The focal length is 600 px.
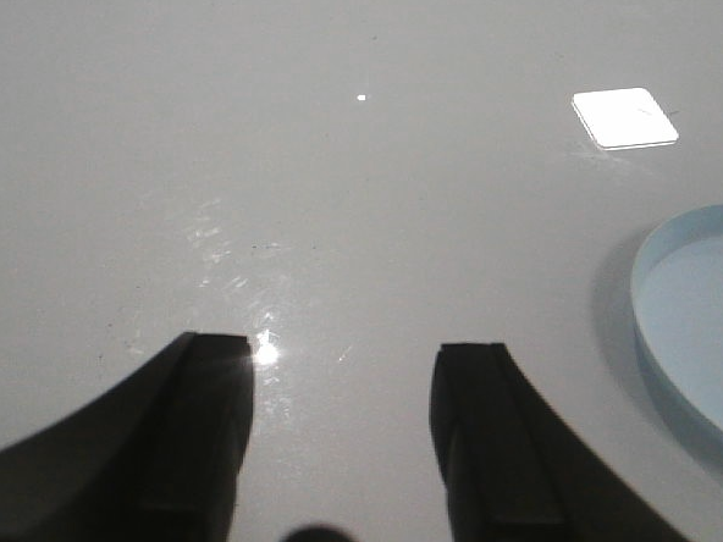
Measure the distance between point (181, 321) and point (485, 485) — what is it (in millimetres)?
304

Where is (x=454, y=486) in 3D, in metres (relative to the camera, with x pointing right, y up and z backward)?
(0.014, -0.033, -0.095)

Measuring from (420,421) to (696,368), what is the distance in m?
0.16

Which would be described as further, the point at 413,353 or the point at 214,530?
the point at 413,353

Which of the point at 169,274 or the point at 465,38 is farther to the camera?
the point at 465,38

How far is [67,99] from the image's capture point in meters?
0.49

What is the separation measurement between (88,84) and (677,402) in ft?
1.62

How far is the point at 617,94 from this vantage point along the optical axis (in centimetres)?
49.2

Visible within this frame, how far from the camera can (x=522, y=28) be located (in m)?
0.55

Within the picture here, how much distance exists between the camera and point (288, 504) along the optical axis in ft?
0.97

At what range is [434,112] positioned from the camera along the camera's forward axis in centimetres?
47.9

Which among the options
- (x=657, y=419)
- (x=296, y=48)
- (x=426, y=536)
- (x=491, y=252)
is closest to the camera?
(x=426, y=536)

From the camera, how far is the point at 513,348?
1.140 ft

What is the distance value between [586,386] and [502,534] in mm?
282

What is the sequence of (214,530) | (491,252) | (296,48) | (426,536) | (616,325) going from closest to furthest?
(214,530) → (426,536) → (616,325) → (491,252) → (296,48)

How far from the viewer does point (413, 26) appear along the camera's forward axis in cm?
55.8

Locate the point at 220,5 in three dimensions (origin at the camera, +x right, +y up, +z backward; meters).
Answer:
(-0.140, 0.264, -0.584)

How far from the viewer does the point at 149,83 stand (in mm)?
505

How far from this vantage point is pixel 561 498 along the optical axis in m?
0.08

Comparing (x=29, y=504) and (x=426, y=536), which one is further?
(x=426, y=536)

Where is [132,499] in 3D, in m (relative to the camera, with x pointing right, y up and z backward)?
(-0.030, -0.030, -0.079)

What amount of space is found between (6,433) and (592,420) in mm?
306

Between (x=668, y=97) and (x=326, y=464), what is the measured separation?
1.320 feet
